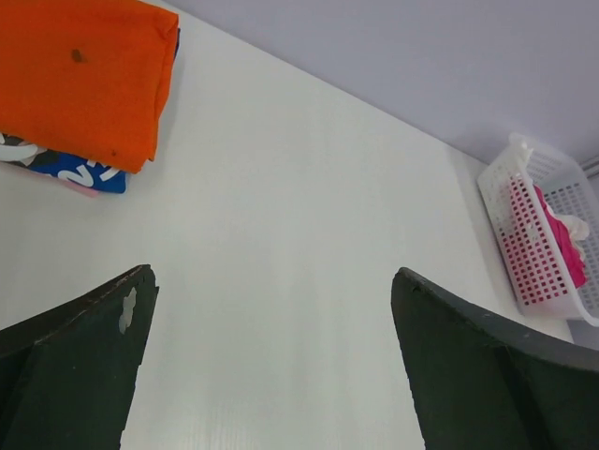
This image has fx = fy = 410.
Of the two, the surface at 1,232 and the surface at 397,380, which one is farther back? That would be the surface at 397,380.
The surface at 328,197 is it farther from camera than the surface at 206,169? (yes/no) yes
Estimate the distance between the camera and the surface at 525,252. About 70.8 cm from the camera.
